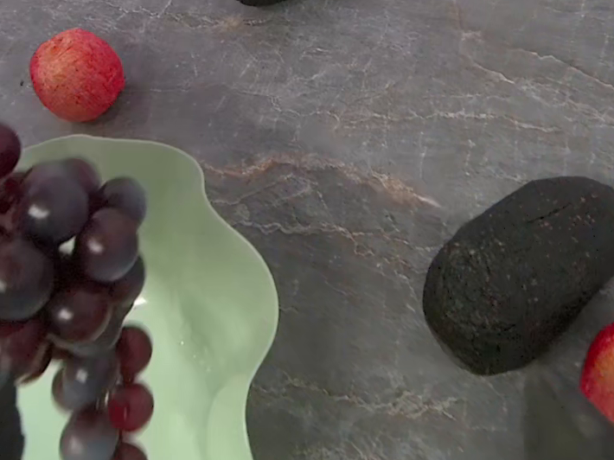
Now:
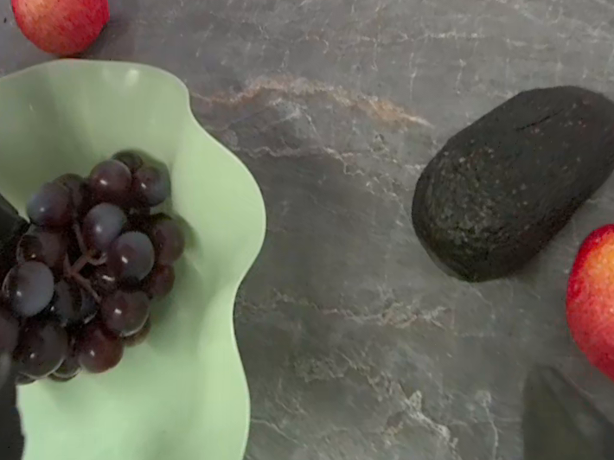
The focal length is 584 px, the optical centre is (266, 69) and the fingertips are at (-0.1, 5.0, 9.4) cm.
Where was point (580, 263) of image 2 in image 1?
[592, 362]
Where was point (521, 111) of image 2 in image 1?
[531, 204]
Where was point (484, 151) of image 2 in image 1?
[495, 244]
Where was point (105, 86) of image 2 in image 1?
[120, 162]
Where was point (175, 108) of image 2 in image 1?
[190, 188]
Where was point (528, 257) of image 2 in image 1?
[539, 349]
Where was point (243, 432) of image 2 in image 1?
out of view
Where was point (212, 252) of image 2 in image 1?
[224, 336]
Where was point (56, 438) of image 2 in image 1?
out of view
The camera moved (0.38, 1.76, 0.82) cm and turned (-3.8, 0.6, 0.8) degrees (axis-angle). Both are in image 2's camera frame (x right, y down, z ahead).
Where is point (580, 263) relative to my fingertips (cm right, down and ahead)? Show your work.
Same point in image 1: (592, 362)
Lens distortion: small, but non-square pixels can throw off triangulation
Depth by eye ≈ 20.4 cm
Right of the camera ≈ 11.0 cm
Down from the camera ≈ 6.4 cm
From the fingertips = (right, down, depth) - fingertips = (11.0, 6.4, 20.4) - (-0.1, 5.0, 9.4) = (11.1, 1.4, 11.0) cm
Would closing now pinch that exact spot? no
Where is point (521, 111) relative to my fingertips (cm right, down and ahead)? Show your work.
Same point in image 1: (531, 204)
Lens distortion: small, but non-square pixels can throw off triangulation
Depth by eye ≈ 22.7 cm
Right of the camera = (x - centre x) · depth / focal length = (521 - 266) · 22.7 / 584 = 9.9 cm
Down from the camera = (y - centre y) · depth / focal length = (111 - 69) · 22.7 / 584 = 1.6 cm
From the fingertips = (right, down, depth) - fingertips = (9.9, 1.6, 22.7) - (-0.1, 5.0, 9.4) = (10.0, -3.4, 13.3) cm
Would closing now pinch that exact spot? no
